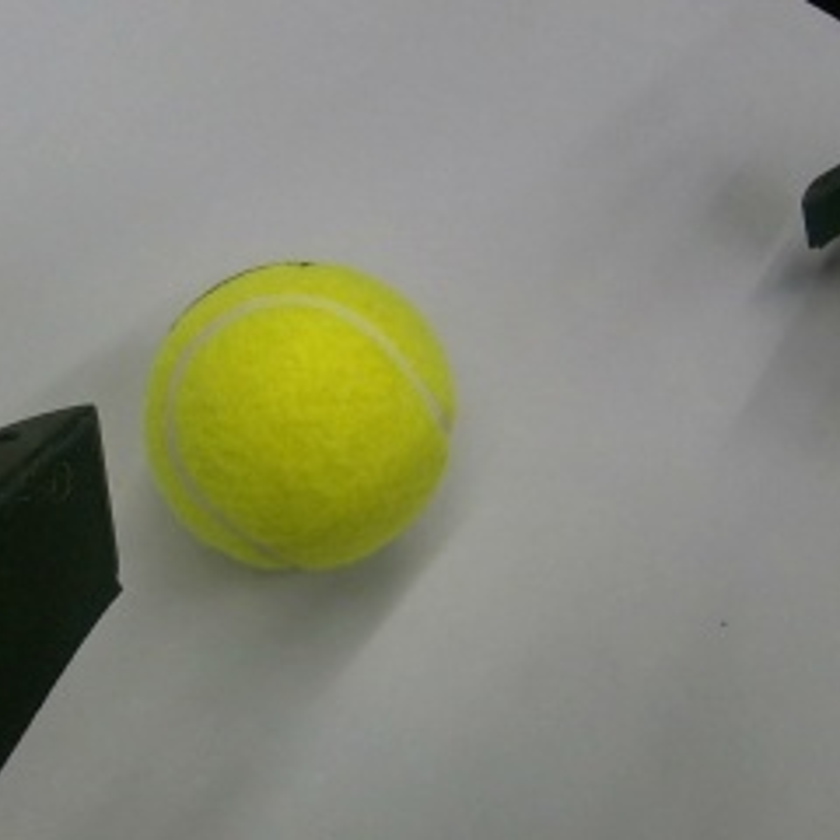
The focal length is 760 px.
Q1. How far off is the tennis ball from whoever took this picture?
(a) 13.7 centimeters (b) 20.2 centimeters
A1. a

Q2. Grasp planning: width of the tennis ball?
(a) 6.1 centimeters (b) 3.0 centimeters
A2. a

